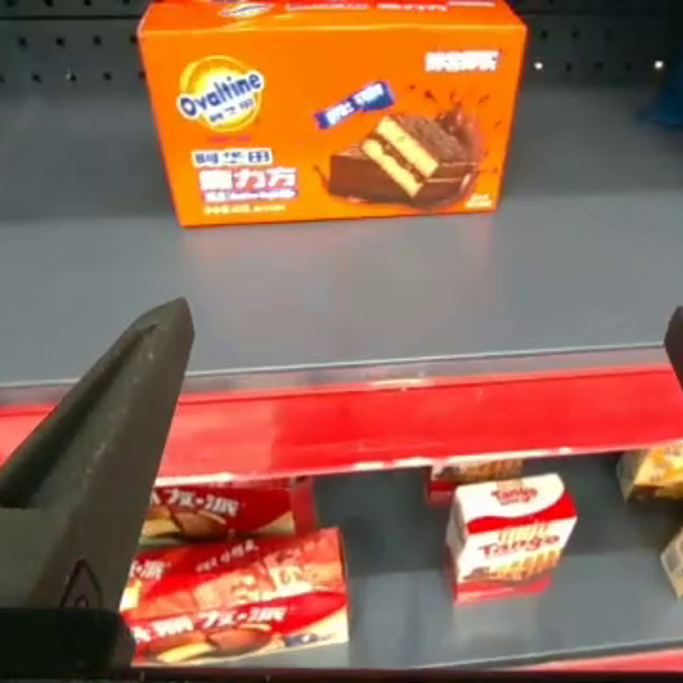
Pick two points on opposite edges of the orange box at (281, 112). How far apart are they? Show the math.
Actual size ≈ 18.0 cm
Opposite edges: (154, 112), (513, 112)
Size in the image = 513 − 154 = 359 px
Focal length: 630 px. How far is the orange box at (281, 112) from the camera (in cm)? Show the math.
Distance from the camera = focal length × actual size / size in the image = 630 × 18.0 / 359 = 31.6 cm
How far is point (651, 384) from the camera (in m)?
0.288
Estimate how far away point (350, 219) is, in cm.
35.8
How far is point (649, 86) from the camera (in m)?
0.519
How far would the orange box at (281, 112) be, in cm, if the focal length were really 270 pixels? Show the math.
Distance from the camera = focal length × actual size / size in the image = 270 × 18.0 / 359 = 13.5 cm
